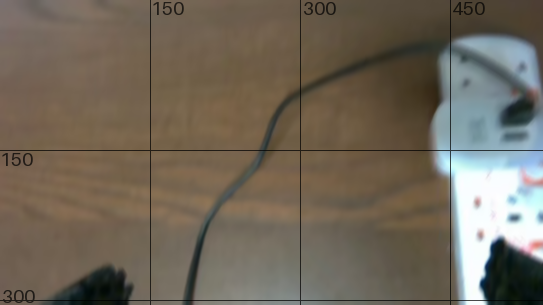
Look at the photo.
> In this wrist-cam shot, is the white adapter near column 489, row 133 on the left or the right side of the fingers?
right
